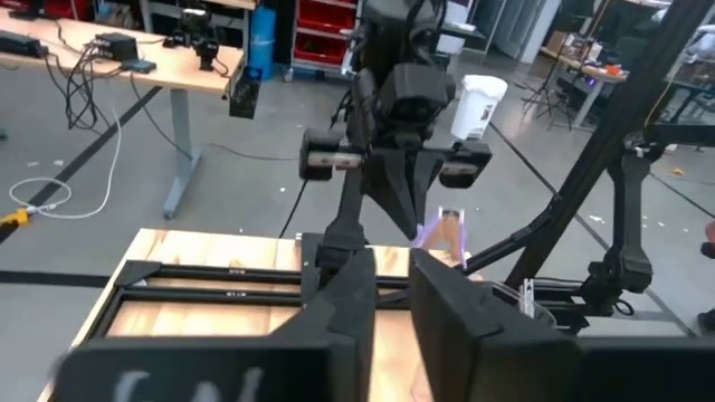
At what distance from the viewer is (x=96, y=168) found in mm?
2245

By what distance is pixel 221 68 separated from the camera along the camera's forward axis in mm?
1858

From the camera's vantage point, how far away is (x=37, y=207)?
6.156 feet

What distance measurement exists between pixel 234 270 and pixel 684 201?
468.1cm

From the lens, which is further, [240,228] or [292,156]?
[292,156]

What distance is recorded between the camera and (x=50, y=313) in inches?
56.50

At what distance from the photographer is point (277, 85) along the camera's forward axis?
4.05 meters

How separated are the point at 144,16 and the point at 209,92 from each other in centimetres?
252.0

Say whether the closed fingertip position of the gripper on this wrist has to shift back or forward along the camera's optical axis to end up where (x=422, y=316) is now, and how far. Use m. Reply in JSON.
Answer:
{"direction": "back", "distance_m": 0.022}

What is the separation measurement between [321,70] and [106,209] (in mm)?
2942

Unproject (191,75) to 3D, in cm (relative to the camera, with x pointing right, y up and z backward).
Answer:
(-81.0, 61.8, -172.2)

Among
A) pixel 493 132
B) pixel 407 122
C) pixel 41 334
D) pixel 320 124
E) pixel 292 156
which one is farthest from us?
pixel 493 132

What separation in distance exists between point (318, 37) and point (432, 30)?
4.12 metres

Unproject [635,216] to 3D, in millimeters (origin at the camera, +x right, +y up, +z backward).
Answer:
(527, -23, -688)

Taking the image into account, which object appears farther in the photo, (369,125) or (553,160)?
(553,160)

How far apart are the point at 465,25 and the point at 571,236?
2.33 metres

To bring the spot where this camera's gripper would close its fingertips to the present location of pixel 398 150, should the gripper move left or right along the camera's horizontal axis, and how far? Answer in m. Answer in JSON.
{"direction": "right", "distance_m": 0.023}

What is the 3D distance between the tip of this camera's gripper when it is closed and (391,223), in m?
2.29

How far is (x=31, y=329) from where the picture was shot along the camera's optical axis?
136.8 centimetres

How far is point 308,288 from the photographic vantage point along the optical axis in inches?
26.90

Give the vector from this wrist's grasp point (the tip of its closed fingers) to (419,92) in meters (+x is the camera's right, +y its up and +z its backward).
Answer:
(0.039, 0.112, -0.190)

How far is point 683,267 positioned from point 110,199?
3895mm

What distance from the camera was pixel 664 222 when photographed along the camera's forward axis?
3.20 meters

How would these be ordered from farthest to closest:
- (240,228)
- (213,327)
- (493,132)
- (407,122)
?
1. (493,132)
2. (240,228)
3. (213,327)
4. (407,122)

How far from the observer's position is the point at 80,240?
1.76 m

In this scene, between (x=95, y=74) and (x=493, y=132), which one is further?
(x=493, y=132)

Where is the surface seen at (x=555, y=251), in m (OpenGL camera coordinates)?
(1.355, -0.330, -2.497)
